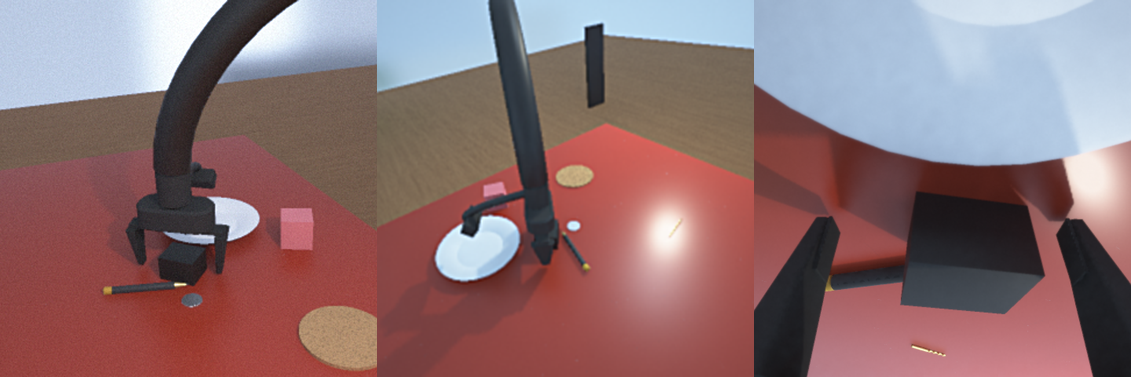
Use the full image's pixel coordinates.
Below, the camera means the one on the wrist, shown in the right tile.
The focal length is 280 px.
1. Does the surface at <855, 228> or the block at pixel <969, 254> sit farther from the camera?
The surface at <855, 228>.
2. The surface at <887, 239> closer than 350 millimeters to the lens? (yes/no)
Yes.
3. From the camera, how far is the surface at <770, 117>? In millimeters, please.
Roughly 88 millimeters.
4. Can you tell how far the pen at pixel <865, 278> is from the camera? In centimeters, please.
Roughly 16.1 centimeters.
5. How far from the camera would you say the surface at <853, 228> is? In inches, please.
Roughly 5.3 inches.
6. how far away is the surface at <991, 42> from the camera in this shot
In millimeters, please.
Roughly 66 millimeters.
